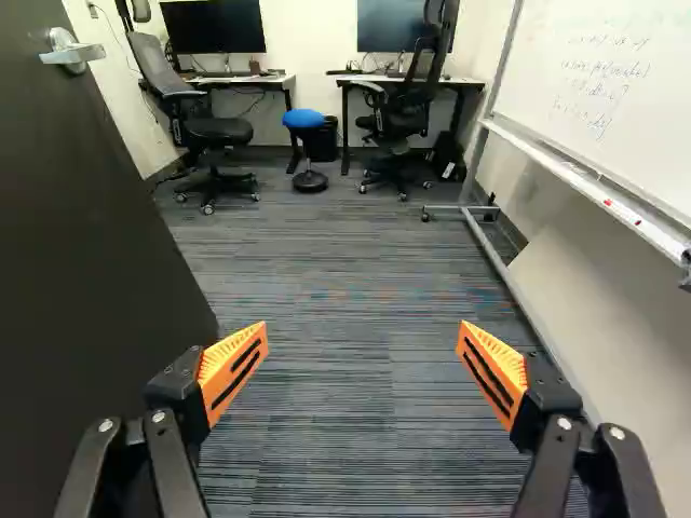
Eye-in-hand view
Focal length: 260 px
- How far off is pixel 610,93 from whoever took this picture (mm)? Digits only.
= 753
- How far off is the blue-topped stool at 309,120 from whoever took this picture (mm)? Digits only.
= 1894
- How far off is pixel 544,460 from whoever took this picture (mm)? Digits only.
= 88
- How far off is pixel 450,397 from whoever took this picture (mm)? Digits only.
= 985
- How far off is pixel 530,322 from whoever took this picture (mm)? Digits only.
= 1161
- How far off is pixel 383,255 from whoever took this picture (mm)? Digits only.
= 1622
